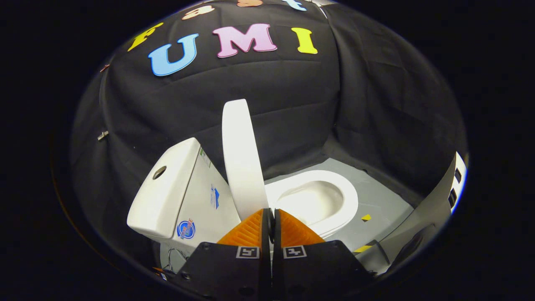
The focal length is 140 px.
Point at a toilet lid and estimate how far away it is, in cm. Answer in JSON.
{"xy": [241, 163], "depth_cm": 12.9}
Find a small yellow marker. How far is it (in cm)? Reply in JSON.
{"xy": [366, 217], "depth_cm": 63.6}
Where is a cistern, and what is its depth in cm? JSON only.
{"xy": [167, 188], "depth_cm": 17.7}
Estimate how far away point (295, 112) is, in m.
0.874
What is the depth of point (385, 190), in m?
0.747
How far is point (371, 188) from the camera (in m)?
0.812
